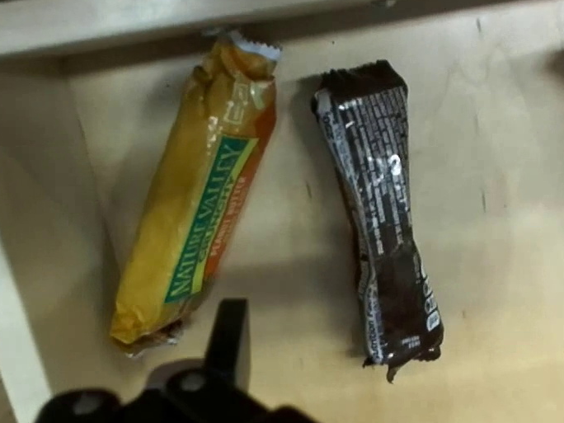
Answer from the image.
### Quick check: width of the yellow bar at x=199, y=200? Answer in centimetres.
3.7cm.

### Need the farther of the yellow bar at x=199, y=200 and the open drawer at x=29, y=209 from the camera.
The yellow bar.

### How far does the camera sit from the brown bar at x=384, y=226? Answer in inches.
7.9in.

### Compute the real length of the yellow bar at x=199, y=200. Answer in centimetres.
12.5cm.

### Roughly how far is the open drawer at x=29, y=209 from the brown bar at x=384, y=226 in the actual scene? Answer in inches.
4.4in.

